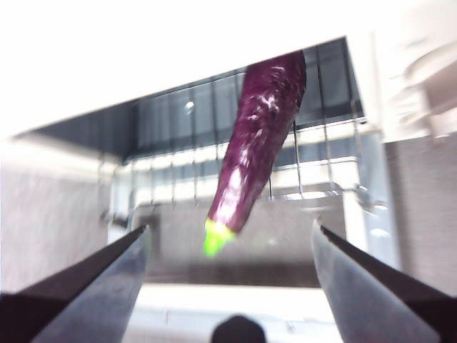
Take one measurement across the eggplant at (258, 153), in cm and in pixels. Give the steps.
Real span ≈ 3.6 cm
Opposite edges: (227, 146), (275, 158)
Span in the image = sqrt((275 - 227)^2 + (158 - 146)^2) = 49 px
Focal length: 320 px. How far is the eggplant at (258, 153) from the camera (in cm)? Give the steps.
Distance = focal length * real span / span in the image = 320 * 3.6 / 49 = 23.5 cm
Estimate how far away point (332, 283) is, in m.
0.112
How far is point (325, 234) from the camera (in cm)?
12.1
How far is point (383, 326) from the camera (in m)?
0.085
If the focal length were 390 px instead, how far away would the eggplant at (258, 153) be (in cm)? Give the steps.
Distance = focal length * real span / span in the image = 390 * 3.6 / 49 = 28.7 cm
